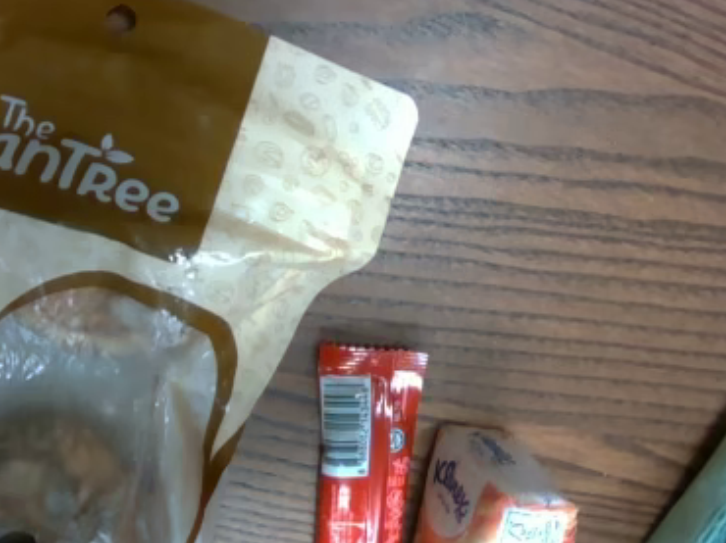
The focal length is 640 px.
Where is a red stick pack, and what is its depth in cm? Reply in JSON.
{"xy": [367, 379], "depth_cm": 19.6}
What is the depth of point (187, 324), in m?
0.16
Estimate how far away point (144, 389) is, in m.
0.17
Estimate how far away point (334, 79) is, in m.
0.17
